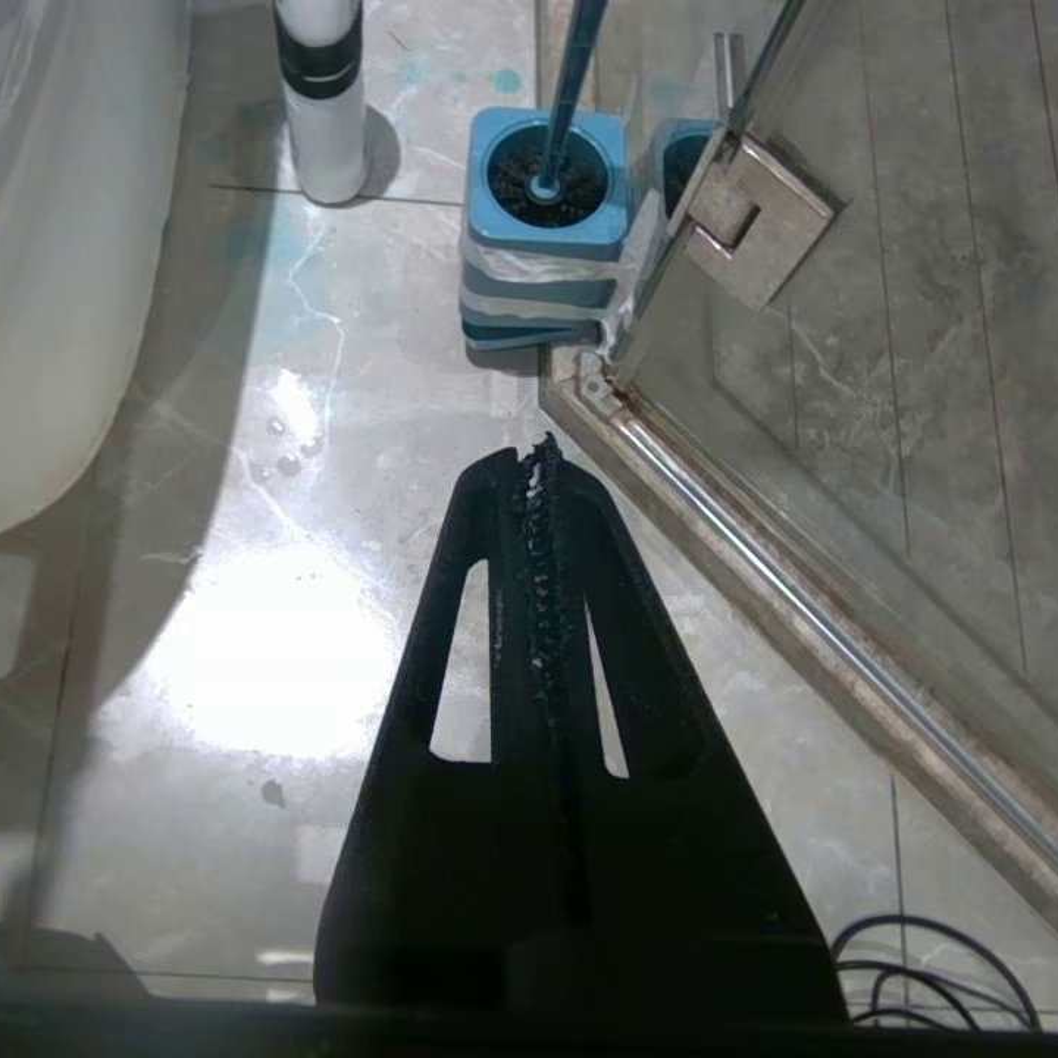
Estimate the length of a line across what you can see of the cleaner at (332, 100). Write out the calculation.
Actual span ~ 5.5 cm
Endpoints: (285, 102), (363, 100)
Apparent span = sqrt((363 - 285)**2 + (102 - 100)**2) = 78 px
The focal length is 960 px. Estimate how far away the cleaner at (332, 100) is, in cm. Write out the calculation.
Depth = focal length * actual span / apparent span = 960 * 5.5 / 78 = 67.7 cm
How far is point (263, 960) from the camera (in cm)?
62.1
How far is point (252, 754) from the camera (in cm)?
65.6
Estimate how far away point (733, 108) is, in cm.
43.8
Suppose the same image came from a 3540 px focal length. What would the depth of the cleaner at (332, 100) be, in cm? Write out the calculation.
Depth = focal length * actual span / apparent span = 3540 * 5.5 / 78 = 249.6 cm
